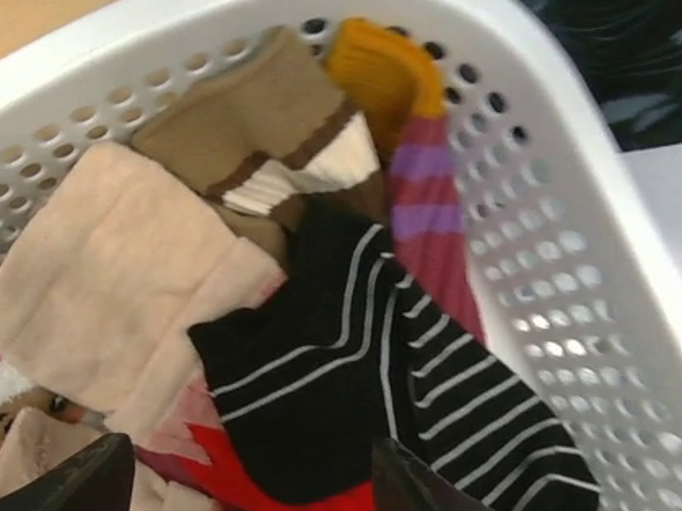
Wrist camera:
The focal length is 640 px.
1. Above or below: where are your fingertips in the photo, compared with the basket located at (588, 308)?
below
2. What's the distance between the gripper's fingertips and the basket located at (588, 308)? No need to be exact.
12 cm
